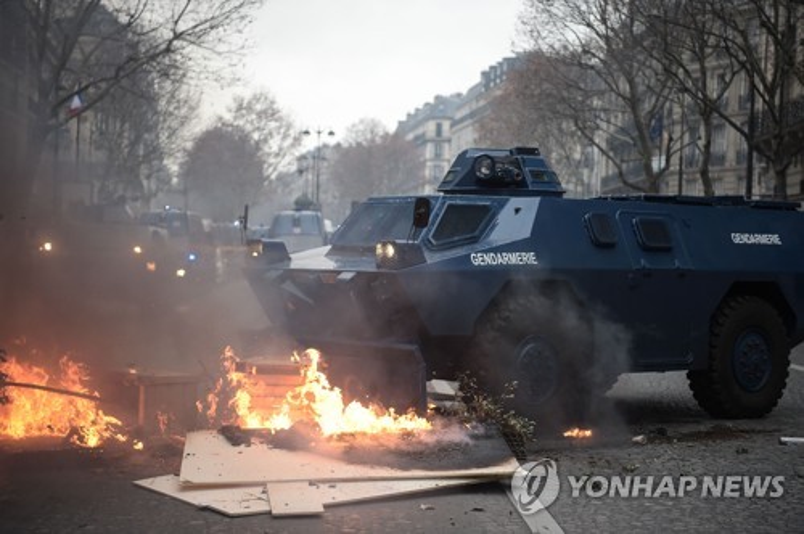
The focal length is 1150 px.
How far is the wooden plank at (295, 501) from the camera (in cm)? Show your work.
Edge pixels: (268, 500), (321, 498)
True size ~ 33.2 cm
Size in pixels = sqrt((321 - 268)**2 + (500 - 498)**2) = 53 px
Distance from the camera = focal length * true size / size in pixels = 1150 * 33.2 / 53 = 720.4 cm
